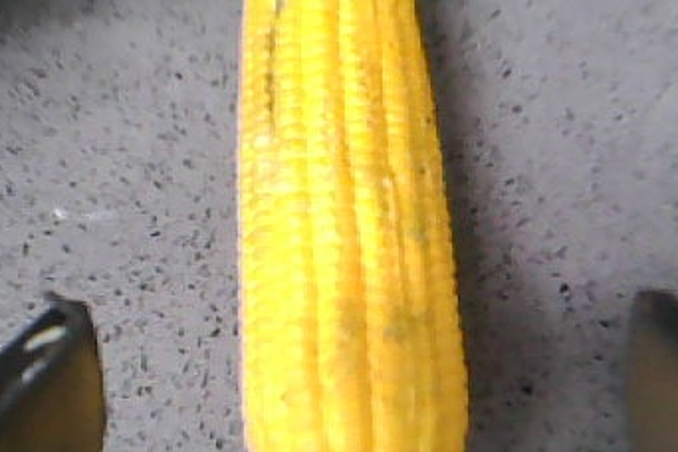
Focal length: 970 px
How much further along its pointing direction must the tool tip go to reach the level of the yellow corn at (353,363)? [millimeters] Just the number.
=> 66
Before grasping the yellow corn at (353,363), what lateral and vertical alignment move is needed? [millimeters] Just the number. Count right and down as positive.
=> (-1, 48)
